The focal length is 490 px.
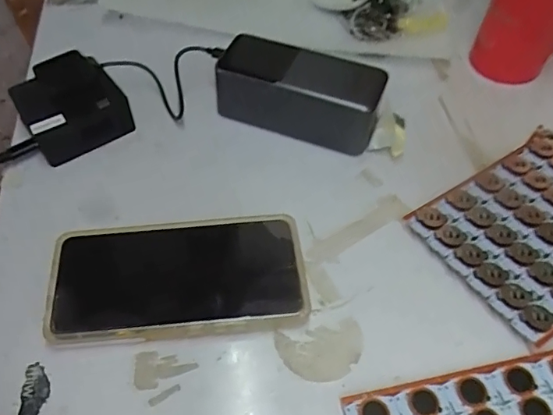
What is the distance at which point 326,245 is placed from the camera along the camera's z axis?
351mm

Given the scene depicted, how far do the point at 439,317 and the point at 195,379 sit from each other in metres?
0.161

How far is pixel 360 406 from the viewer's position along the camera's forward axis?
0.280 meters

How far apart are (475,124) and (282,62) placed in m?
0.177

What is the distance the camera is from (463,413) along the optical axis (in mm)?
282

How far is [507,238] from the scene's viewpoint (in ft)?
1.144

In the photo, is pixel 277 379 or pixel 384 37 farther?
pixel 384 37

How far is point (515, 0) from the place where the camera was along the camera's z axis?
42.9 centimetres

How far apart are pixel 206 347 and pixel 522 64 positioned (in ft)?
1.243

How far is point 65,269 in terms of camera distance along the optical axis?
0.328 metres

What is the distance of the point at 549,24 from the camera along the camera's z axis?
1.442 feet

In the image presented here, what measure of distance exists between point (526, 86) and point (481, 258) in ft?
0.710

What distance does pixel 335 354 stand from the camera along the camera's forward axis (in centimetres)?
30.3

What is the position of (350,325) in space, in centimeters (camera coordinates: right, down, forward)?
(4.7, 7.6, 31.4)

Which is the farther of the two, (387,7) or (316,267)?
(387,7)

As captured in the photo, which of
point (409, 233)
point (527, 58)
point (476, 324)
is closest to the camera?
point (476, 324)

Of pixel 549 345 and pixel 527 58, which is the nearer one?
pixel 549 345

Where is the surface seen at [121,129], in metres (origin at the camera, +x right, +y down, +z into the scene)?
(-0.129, -0.064, 0.402)

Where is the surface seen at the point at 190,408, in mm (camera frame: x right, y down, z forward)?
(-50, 118, 279)

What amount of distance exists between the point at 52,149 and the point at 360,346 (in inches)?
10.87

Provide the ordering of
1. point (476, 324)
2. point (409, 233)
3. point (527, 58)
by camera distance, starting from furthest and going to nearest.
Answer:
point (527, 58)
point (409, 233)
point (476, 324)

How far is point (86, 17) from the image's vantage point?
55.7cm

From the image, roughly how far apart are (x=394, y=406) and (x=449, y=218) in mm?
142
